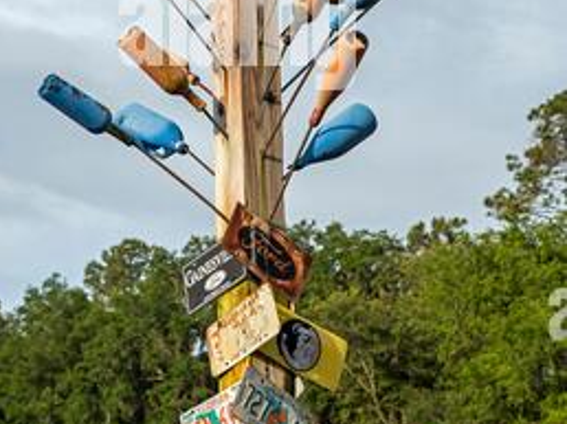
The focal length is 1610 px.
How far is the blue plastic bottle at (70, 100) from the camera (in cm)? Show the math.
Edges: (41, 81), (110, 127)
Real span ≈ 27.4 cm
Span in the image = sqrt((110 - 41)^2 + (127 - 81)^2) = 83 px
Distance = focal length * real span / span in the image = 1610 * 27.4 / 83 = 531.5 cm
